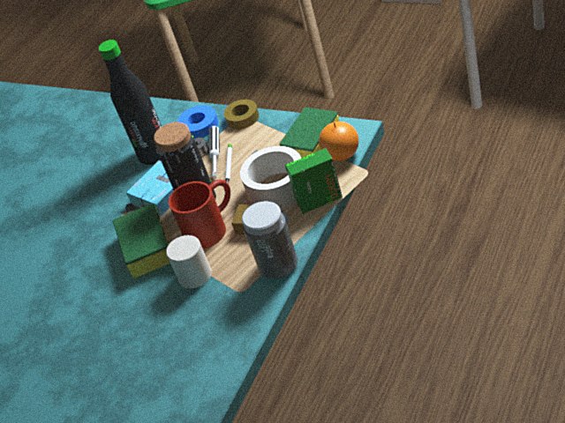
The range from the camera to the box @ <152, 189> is 5 feet.
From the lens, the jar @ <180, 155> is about 5 feet away.
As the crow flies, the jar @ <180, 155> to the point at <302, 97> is 5 feet.
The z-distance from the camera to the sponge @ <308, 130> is 5 feet.
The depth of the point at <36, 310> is 5 feet.
